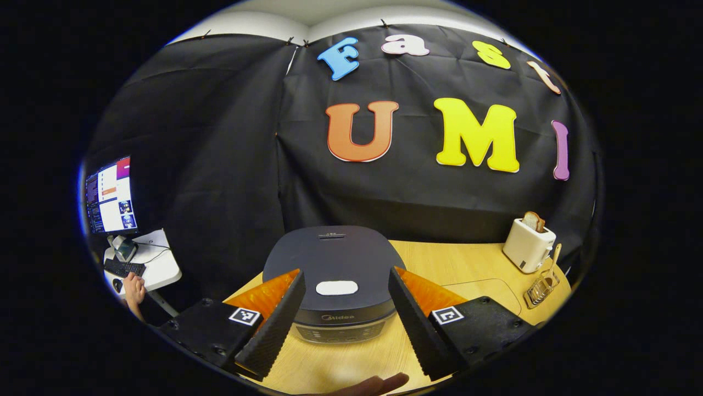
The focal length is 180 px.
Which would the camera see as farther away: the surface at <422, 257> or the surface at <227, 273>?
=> The more distant is the surface at <227, 273>.
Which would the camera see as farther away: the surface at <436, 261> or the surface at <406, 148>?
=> The more distant is the surface at <406, 148>.
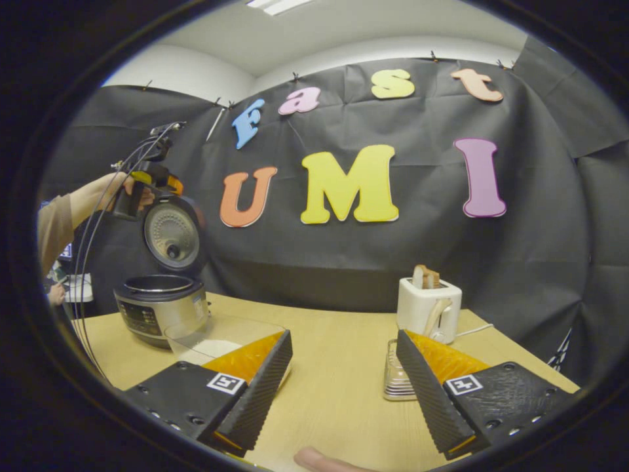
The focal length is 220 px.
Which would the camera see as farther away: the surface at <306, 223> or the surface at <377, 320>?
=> The more distant is the surface at <306, 223>.
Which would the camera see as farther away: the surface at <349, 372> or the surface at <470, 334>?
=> The more distant is the surface at <470, 334>.
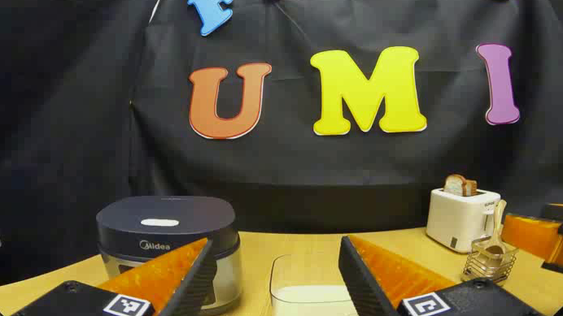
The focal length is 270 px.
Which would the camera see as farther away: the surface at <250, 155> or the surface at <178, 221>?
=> The more distant is the surface at <250, 155>.
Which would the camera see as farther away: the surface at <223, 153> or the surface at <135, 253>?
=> The more distant is the surface at <223, 153>.
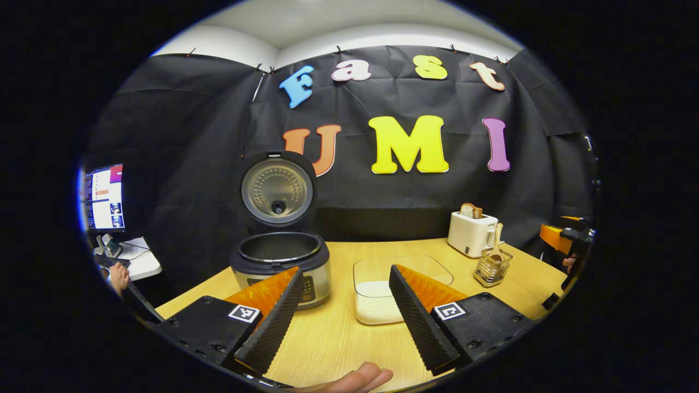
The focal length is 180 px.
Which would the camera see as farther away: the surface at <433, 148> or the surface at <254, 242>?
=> The more distant is the surface at <433, 148>.
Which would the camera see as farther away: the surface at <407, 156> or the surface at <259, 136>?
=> The more distant is the surface at <259, 136>.
